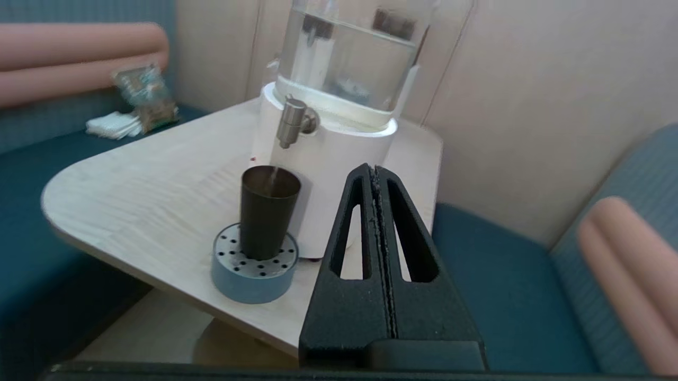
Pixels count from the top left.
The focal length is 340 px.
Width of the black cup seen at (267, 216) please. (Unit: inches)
2.6 in.
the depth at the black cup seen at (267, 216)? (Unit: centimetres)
42.9 cm.
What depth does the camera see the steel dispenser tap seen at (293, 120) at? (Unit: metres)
0.396 m.
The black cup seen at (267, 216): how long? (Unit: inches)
5.2 in.
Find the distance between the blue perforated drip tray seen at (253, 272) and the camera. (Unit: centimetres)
45.0 cm.
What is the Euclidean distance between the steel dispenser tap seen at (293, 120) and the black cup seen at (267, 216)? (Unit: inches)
4.9 in.
